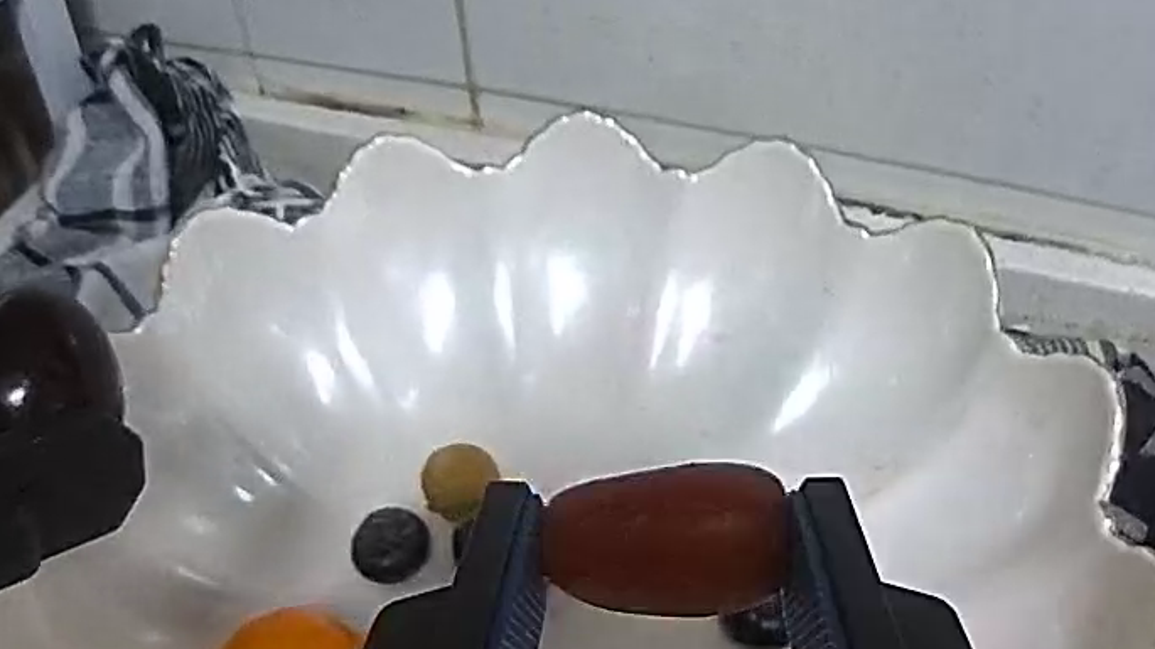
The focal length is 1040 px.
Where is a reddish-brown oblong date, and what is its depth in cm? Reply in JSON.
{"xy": [698, 533], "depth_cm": 11.6}
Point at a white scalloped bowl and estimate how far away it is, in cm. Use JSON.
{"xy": [577, 305], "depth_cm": 32.0}
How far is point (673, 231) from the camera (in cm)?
32.1
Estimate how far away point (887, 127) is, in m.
0.316
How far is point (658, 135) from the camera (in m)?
0.350
